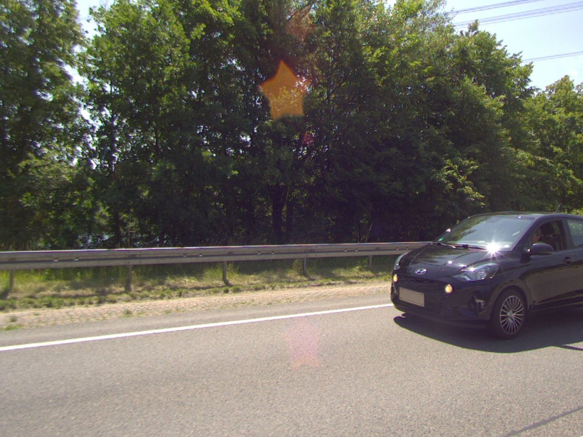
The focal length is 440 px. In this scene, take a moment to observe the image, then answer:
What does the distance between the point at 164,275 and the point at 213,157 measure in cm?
386

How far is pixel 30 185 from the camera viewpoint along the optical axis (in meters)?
12.6

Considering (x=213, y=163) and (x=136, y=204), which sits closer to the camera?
(x=136, y=204)

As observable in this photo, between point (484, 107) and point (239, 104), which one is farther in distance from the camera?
point (484, 107)

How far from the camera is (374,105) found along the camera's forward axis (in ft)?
51.1

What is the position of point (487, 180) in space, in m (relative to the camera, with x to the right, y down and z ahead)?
(9.13, -1.70, 20.28)

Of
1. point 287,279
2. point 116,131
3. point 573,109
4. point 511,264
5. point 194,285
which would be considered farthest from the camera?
point 573,109

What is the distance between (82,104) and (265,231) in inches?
293

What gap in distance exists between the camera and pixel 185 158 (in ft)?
40.0

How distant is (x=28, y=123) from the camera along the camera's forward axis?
47.5 feet

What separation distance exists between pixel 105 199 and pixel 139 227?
3001 mm

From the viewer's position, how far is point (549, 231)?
7.88 metres

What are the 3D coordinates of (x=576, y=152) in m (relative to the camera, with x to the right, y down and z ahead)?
(17.46, -3.86, 26.38)

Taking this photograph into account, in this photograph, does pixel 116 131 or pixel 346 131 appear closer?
pixel 116 131

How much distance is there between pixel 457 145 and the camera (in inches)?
737

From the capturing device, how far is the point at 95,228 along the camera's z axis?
10894 mm

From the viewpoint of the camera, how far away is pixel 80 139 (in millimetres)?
13911

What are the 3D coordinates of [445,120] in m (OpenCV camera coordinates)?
(6.88, -4.17, 19.38)

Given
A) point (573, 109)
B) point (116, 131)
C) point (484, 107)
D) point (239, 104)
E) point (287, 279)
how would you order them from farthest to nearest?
point (573, 109)
point (484, 107)
point (239, 104)
point (116, 131)
point (287, 279)

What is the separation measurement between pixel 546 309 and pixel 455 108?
51.1ft

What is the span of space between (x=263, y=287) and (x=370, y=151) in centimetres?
781

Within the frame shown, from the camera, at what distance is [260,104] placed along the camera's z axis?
640 inches

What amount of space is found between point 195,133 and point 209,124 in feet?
8.47
